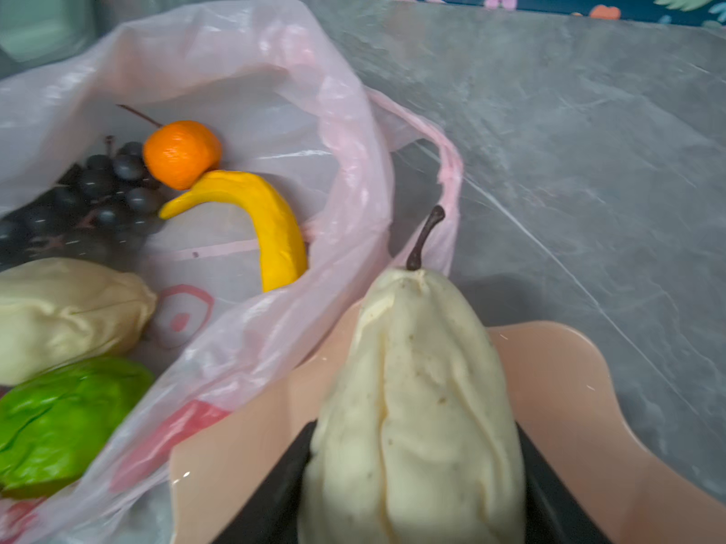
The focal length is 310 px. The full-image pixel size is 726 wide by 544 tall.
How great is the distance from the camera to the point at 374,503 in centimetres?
6.2

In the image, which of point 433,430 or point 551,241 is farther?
point 551,241

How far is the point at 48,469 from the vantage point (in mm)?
165

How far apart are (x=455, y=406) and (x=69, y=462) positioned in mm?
193

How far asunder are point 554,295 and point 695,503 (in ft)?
0.39

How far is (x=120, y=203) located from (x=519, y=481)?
310mm

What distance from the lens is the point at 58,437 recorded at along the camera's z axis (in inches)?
6.64

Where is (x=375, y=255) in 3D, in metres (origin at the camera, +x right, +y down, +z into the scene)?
(0.007, -0.007, 0.146)

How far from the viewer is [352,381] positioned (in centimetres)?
7.7

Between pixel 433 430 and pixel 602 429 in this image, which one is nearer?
pixel 433 430

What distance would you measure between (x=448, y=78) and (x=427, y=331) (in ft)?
1.03

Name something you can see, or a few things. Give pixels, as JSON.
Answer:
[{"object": "brown stem", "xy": [416, 251]}]

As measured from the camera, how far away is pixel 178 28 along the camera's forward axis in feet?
0.59

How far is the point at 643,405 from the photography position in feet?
0.55

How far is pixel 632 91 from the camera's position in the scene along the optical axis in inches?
10.19

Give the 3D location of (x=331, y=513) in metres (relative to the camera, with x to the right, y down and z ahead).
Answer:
(-0.006, 0.047, 0.066)

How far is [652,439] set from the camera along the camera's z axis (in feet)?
0.53

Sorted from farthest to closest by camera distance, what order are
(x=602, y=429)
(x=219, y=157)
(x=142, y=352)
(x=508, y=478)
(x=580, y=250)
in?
(x=219, y=157) > (x=142, y=352) > (x=580, y=250) > (x=602, y=429) > (x=508, y=478)
